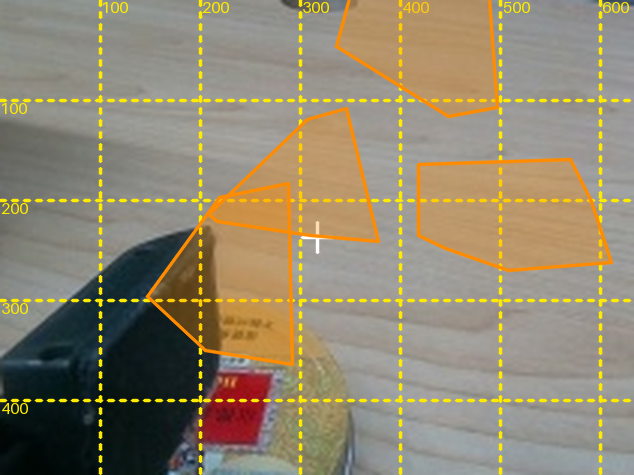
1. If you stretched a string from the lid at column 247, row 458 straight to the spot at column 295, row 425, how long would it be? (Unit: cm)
1.1 cm
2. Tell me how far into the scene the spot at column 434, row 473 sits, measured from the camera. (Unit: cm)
14.7 cm
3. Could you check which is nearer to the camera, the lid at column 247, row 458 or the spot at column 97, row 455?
The spot at column 97, row 455
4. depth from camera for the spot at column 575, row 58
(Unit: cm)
35.0 cm
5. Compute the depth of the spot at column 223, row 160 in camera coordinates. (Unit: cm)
26.2 cm
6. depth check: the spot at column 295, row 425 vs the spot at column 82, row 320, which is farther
The spot at column 295, row 425
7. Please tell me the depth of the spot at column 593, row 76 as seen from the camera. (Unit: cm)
33.2 cm
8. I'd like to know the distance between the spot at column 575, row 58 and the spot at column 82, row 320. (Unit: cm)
34.4 cm
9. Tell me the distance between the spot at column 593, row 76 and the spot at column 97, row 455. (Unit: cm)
33.2 cm
